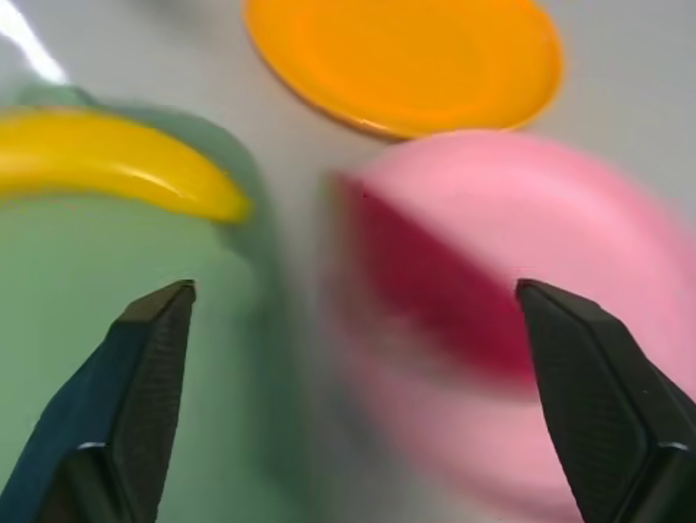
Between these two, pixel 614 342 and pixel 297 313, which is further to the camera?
pixel 297 313

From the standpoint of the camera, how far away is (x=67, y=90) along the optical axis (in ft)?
0.948

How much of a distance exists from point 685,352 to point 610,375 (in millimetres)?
206

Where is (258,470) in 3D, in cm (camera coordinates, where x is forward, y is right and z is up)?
(20.4, -3.3, -7.6)

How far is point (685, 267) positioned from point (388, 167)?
0.155 meters

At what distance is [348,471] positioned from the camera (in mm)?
210

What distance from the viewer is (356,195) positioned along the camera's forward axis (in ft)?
0.932

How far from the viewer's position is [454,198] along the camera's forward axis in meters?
0.287

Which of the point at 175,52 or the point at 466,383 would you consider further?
the point at 175,52

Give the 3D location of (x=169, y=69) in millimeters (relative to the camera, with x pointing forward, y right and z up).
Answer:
(315, -101, 108)

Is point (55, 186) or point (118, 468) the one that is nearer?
point (118, 468)

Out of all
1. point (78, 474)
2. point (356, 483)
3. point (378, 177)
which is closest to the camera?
point (78, 474)

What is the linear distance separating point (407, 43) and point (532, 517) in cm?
27.8

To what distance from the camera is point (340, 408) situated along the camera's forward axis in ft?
0.729

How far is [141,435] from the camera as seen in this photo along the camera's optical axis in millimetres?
90

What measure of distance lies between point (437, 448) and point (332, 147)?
0.162 metres

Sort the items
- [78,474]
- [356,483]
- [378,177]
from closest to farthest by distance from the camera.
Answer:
1. [78,474]
2. [356,483]
3. [378,177]

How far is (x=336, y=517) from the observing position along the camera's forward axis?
0.659 feet

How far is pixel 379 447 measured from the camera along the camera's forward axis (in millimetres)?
216

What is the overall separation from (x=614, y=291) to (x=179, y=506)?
0.214 meters

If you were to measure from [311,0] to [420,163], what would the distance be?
0.151m

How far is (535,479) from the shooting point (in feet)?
0.720

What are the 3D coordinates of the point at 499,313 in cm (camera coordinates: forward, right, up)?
(25.7, 6.7, -2.3)
